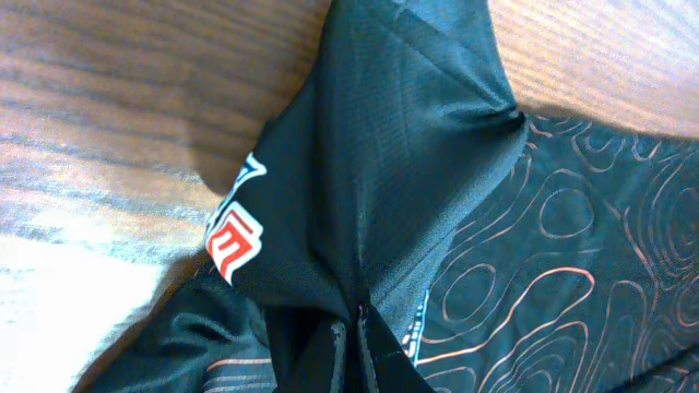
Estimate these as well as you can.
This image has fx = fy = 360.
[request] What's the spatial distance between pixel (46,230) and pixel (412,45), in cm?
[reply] 17.4 centimeters.
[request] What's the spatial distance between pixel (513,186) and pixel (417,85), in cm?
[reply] 10.2 centimeters.
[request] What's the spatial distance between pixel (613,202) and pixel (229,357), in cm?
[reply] 30.9 centimeters.
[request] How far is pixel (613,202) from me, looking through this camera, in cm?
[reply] 29.1 centimeters.
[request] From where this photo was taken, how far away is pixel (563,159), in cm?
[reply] 25.2 centimeters.
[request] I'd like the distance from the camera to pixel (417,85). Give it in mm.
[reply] 180 millimeters.
